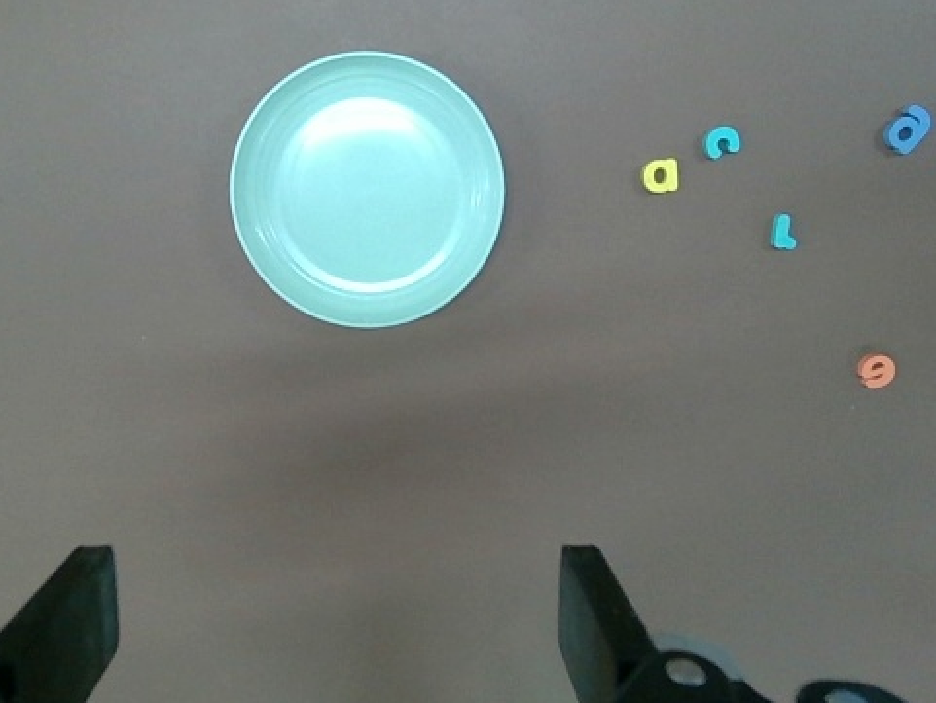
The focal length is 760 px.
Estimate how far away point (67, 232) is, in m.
0.575
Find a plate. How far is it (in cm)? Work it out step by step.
Location: (366, 172)
Edge pixels: (366, 51), (366, 326)
Apparent size = 326 − 51 = 275 px
True size ≈ 19.7 cm
Distance = focal length × true size / apparent size = 760 × 19.7 / 275 = 54.4 cm
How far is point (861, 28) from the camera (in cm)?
54.7
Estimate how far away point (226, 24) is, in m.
0.550
